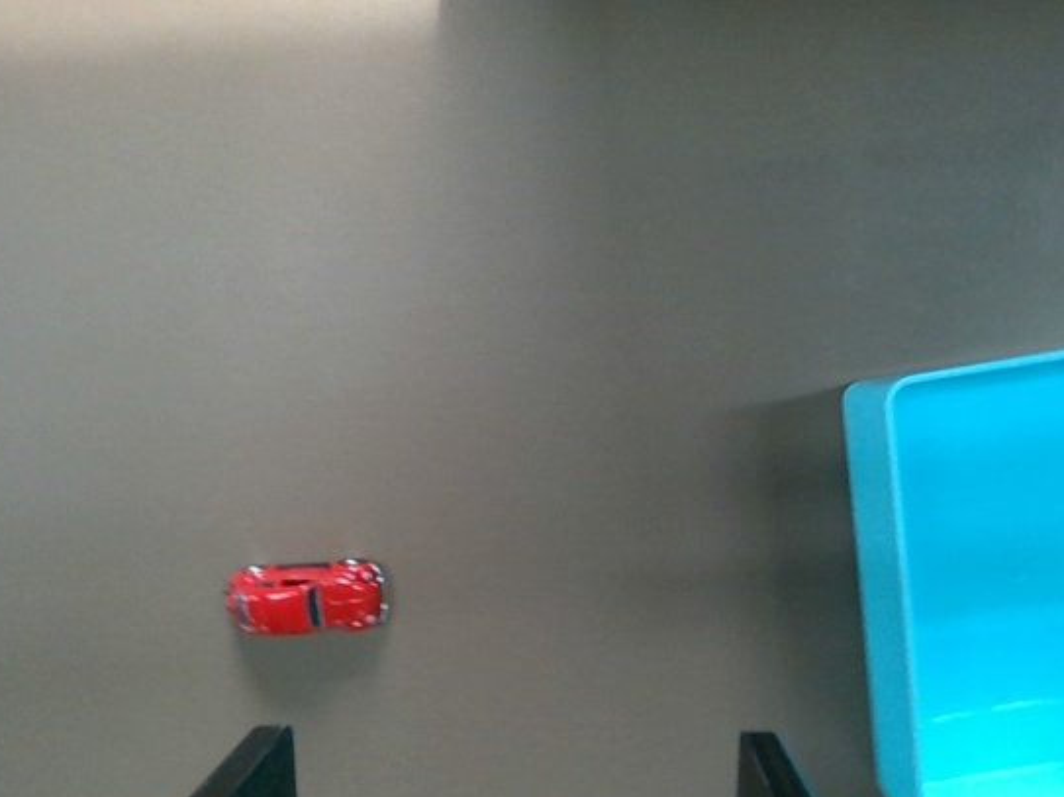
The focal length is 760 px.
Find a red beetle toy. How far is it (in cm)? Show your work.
Location: (318, 596)
Endpoints: (225, 603), (384, 592)
Apparent size = √((384 − 225)² + (603 − 592)²) = 159 px
Physical size ≈ 9.8 cm
Depth = focal length × physical size / apparent size = 760 × 9.8 / 159 = 46.8 cm
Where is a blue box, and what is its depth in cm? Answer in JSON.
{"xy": [1023, 488], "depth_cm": 50.2}
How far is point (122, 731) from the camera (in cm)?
53.9
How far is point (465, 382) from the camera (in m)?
0.50
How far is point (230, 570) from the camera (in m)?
0.52
